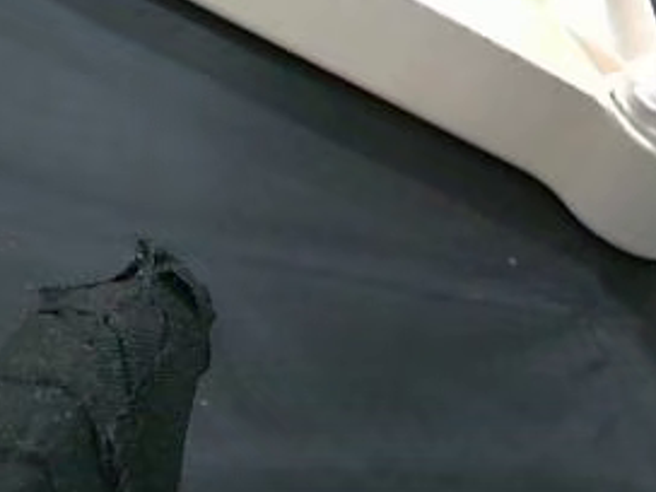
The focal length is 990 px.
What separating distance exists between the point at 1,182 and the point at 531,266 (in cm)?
16.2

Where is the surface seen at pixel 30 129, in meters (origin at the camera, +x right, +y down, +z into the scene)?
(-0.075, -0.030, 0.260)

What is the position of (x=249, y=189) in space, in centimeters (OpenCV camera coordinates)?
(-2.1, -1.6, 28.1)

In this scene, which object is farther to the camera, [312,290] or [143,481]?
[312,290]

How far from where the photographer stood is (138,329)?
0.086 meters

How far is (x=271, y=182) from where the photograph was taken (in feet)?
0.945

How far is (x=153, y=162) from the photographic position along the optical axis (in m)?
0.272

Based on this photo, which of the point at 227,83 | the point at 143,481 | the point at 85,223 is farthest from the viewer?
the point at 227,83

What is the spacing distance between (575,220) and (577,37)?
0.266 feet

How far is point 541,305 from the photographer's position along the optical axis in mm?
301

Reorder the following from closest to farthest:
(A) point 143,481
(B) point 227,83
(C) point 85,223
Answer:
(A) point 143,481 → (C) point 85,223 → (B) point 227,83

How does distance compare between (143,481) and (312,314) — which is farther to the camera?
(312,314)

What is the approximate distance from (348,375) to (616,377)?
0.307ft

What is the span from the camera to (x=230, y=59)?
1.068ft

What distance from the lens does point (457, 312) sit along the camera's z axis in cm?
28.0

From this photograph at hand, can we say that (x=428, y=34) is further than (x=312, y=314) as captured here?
Yes

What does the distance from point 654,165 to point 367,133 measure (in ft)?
0.325

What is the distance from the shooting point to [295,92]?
1.078 ft

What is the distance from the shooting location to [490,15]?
347mm

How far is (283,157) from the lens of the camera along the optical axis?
0.299 metres

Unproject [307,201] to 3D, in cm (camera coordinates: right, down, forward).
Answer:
(-0.5, -1.3, 28.9)

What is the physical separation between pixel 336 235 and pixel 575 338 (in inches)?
3.17

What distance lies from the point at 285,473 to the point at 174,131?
0.114m
